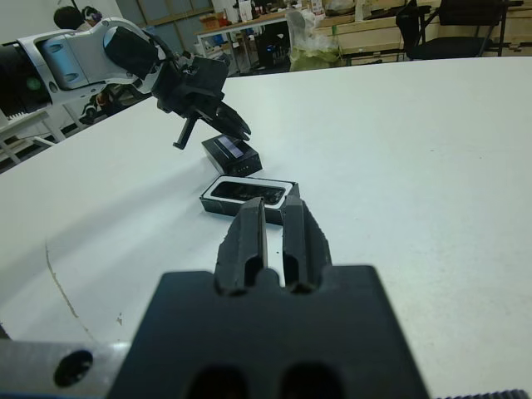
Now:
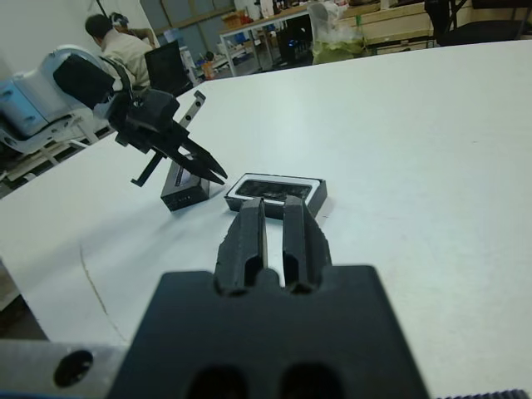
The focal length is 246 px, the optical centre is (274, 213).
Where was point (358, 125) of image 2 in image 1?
[330, 132]
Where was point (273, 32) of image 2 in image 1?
[251, 36]
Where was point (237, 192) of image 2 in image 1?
[212, 193]
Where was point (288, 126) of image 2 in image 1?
[264, 131]
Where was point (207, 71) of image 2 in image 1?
hidden
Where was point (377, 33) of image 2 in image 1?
[352, 44]
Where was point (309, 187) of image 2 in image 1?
[283, 189]
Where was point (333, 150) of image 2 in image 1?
[307, 155]
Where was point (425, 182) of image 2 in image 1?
[388, 187]
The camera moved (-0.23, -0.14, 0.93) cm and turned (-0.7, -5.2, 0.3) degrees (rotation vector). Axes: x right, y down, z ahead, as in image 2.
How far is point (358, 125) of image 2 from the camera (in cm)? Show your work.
In image 1: (330, 132)
Lens distortion: small
With the camera's turn undone = (330, 132) rotated by (0.7, 5.2, -0.3) degrees = (354, 126)
Shift in x = 354 - 358 = -4 px, too small to triangulate
Depth by eye: about 36.9 cm
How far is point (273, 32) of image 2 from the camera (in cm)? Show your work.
In image 1: (251, 36)
Lens distortion: small
With the camera's turn undone = (251, 36) rotated by (0.7, 5.2, -0.3) degrees = (272, 32)
Shift in x = 272 - 273 = -1 px, too small to triangulate
Depth by eye: about 394.3 cm
